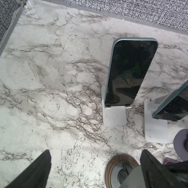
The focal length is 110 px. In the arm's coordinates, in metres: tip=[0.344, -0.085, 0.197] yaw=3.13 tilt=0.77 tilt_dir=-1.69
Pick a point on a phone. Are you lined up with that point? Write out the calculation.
Phone: pixel (131, 72)
Spot straight below the gripper: (86, 138)
Offset right in the image ≈ 0.074 m
Offset up in the image ≈ 0.112 m
Image right, in the arm's axes = (cos(yaw), sin(yaw)) = (cos(3.13), sin(3.13)) = (-1.000, 0.012)
Image up, in the arm's axes = (-sin(yaw), cos(yaw)) = (-0.012, -1.000)
Move = offset right · image right + offset up · image up = 0.074 · (-1.000, 0.012) + 0.112 · (-0.012, -1.000) = (-0.075, -0.111) m
New position = tip + move = (0.344, -0.085) + (-0.075, -0.111) = (0.269, -0.196) m
Length of the move = √((-0.075)² + (-0.111)²) = 0.134 m
Lined up (within 0.02 m)? 0.134 ≥ 0.02, so no
